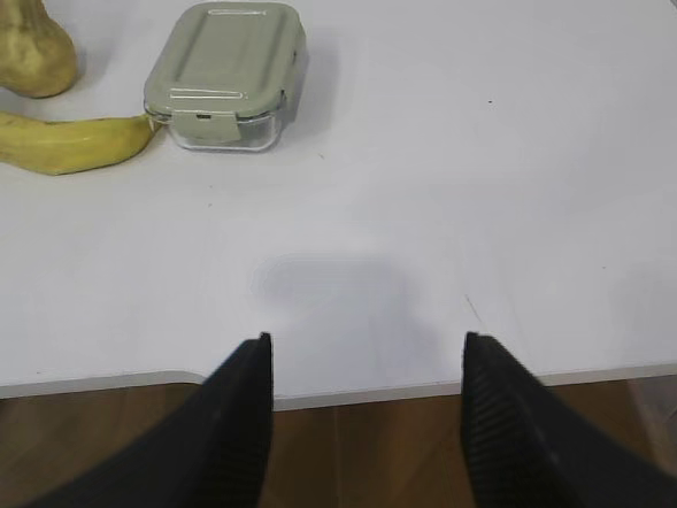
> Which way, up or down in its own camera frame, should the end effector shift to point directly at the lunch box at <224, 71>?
Up, in the camera frame.
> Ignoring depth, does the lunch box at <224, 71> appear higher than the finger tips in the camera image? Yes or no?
Yes.
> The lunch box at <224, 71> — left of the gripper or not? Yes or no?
yes
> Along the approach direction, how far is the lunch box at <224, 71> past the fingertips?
Roughly 341mm ahead of the tips.
